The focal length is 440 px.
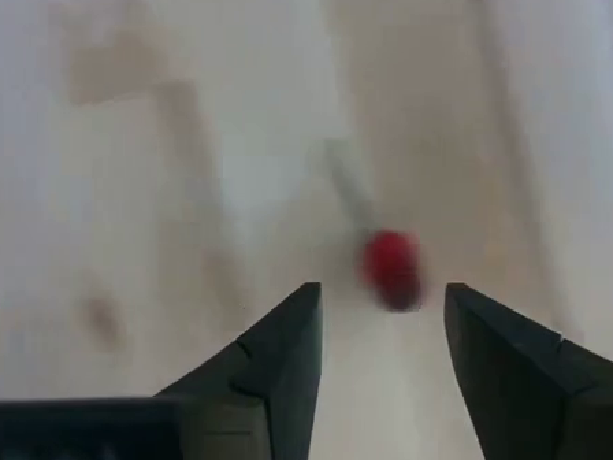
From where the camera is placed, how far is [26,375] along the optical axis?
0.156 m

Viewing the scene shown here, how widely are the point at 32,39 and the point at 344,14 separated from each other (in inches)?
3.73

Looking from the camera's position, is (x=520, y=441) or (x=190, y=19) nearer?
(x=520, y=441)

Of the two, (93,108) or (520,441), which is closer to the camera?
(520,441)

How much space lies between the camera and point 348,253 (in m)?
0.144

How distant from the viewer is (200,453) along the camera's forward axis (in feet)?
0.127

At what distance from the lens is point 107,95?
0.143 m

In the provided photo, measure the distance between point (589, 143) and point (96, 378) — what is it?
0.179m

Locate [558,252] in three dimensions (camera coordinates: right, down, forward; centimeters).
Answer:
(8.3, 0.7, 13.9)

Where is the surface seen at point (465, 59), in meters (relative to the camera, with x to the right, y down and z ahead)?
(0.050, -0.053, 0.134)

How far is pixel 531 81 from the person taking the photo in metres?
0.133

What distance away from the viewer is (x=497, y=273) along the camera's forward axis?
14.2cm

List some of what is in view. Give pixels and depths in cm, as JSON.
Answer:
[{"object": "cherry", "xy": [393, 267], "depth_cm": 13.5}]

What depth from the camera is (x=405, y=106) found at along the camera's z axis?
0.450ft

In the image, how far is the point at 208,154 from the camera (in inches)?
5.64

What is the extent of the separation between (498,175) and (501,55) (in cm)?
3.8

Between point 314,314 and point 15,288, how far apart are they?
11.4 cm
